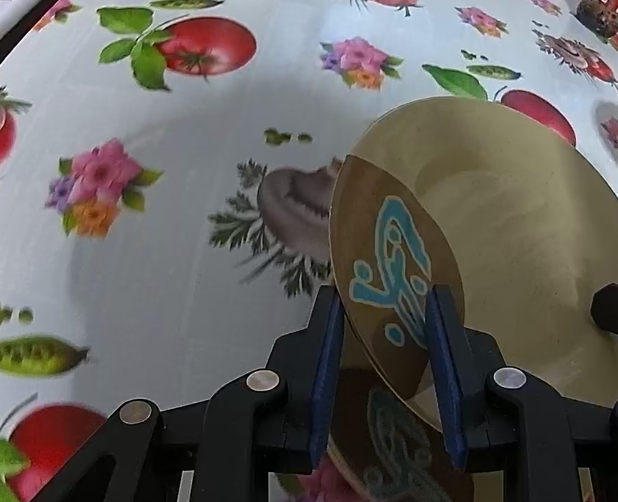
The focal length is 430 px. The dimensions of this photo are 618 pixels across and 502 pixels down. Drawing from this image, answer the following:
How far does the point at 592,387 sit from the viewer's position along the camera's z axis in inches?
5.13

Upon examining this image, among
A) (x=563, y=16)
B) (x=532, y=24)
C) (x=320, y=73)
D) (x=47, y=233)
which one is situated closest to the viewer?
(x=47, y=233)

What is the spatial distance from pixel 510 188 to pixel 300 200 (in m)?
0.098

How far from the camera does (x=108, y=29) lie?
0.239 m

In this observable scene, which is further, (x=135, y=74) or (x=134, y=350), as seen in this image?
(x=135, y=74)

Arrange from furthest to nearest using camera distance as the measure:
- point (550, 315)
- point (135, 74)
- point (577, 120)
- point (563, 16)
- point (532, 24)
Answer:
1. point (563, 16)
2. point (532, 24)
3. point (577, 120)
4. point (135, 74)
5. point (550, 315)

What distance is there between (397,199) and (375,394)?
0.224 ft

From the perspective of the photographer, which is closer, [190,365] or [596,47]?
[190,365]

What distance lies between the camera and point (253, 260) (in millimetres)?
185

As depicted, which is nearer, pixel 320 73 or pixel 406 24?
pixel 320 73

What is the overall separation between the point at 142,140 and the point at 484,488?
217 mm

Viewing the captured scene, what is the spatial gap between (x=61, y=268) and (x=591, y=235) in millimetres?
238

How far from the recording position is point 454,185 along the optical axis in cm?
16.0

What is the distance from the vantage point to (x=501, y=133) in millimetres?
171

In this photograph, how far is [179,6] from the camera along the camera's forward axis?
0.860 ft

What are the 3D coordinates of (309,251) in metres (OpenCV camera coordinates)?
(0.000, 0.000, 0.191)

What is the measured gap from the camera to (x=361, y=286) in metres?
0.126

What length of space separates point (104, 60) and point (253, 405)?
0.782 feet

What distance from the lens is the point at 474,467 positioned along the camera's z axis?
6.7 cm

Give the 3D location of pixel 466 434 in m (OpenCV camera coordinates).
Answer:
(0.027, 0.034, 0.068)

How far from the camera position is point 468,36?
0.311 m

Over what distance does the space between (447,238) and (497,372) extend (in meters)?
0.080

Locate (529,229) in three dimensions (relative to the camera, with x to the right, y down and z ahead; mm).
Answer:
(92, -7, 162)
